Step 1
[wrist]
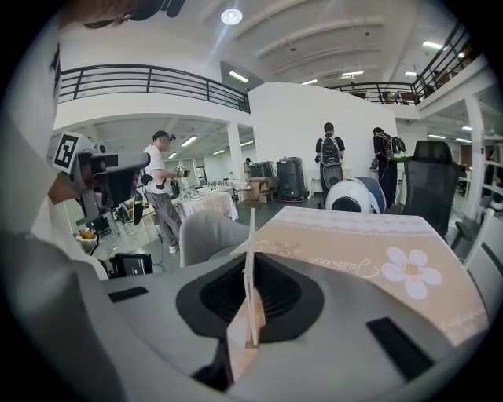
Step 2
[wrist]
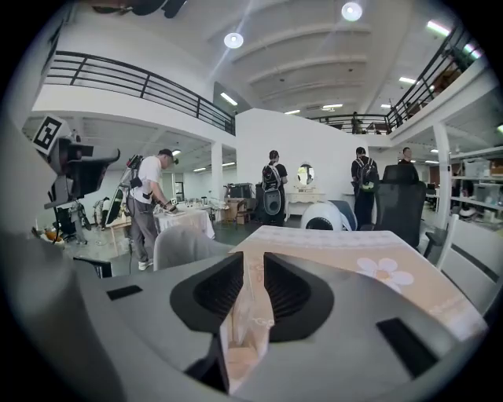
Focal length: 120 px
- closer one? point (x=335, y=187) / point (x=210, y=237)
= point (x=210, y=237)
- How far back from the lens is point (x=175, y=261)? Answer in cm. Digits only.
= 50
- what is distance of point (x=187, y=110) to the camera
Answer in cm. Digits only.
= 269
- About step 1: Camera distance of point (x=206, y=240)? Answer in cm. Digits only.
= 62
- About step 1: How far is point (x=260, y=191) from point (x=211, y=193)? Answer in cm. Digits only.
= 132
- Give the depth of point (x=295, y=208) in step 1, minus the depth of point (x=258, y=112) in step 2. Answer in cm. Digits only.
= -281
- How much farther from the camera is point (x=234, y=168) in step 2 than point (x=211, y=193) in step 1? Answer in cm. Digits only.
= 469
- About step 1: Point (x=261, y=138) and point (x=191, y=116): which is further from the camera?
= point (x=261, y=138)
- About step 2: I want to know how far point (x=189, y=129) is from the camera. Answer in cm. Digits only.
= 259
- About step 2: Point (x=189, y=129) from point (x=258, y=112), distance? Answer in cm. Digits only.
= 226
